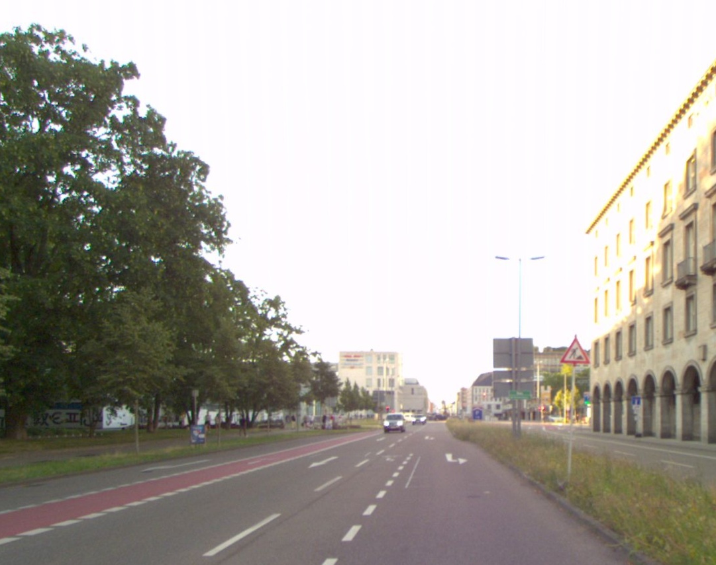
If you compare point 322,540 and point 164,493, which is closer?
point 322,540

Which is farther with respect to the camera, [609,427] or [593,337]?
[593,337]

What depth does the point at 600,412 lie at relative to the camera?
5474cm

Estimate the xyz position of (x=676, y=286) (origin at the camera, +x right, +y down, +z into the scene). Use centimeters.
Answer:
(2002, 19, 3652)

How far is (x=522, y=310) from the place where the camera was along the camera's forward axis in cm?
2708

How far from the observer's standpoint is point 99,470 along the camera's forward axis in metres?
19.7

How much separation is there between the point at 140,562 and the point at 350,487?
718cm

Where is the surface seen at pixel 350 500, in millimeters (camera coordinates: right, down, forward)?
(-147, 4331, 11553)

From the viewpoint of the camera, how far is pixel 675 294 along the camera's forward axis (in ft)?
120

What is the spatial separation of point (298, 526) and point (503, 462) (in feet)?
33.0

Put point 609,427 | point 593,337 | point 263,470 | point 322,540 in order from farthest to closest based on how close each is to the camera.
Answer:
1. point 593,337
2. point 609,427
3. point 263,470
4. point 322,540

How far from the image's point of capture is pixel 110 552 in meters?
7.68

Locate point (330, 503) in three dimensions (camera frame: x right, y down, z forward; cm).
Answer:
(-54, 426, 1124)

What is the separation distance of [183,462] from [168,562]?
1813 cm

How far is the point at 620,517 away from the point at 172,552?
558 centimetres

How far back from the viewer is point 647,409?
134ft

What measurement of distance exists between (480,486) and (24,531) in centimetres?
855

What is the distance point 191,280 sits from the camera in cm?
3219

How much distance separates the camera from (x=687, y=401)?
33.8m

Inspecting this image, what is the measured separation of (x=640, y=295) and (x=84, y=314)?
119 feet

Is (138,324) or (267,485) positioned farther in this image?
(138,324)

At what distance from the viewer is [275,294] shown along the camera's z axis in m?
65.2

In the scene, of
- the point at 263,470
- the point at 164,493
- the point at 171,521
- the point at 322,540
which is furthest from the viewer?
the point at 263,470
